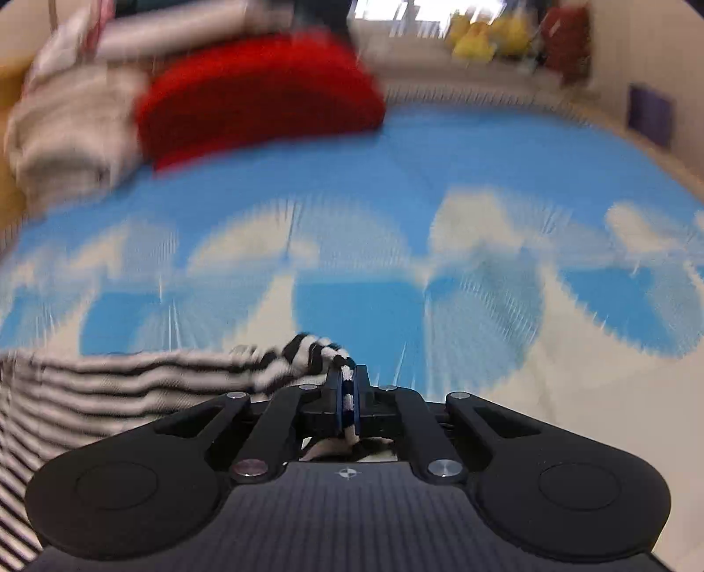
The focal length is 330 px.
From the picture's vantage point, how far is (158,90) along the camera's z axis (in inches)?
21.75

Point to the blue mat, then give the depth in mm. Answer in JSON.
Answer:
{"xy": [396, 175], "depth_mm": 519}

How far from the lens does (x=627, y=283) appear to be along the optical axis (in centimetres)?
29.3

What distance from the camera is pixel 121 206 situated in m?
0.590

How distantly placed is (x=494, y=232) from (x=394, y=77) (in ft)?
2.973

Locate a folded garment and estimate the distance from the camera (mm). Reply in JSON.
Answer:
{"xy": [260, 92], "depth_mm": 569}

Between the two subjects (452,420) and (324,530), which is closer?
(324,530)

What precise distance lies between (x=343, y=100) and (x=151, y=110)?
0.435 m

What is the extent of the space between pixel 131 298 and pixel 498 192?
550 millimetres

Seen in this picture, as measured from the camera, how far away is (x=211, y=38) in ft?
1.805

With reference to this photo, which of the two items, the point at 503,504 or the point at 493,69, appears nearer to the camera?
the point at 503,504

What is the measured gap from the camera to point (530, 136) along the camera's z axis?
0.660 metres

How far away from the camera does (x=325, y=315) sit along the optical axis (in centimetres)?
31.3

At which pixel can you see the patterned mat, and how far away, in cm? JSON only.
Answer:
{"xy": [396, 198], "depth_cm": 46.3}

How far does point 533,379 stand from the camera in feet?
0.768

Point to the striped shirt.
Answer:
[131,378]

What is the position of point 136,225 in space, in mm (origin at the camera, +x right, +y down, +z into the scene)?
(-391, -130, 504)

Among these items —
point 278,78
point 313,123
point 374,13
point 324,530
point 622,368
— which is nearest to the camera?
point 324,530

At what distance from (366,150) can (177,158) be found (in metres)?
0.456

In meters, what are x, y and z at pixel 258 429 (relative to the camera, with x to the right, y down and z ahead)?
(-0.021, 0.031, 0.071)

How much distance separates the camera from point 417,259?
35.8 centimetres
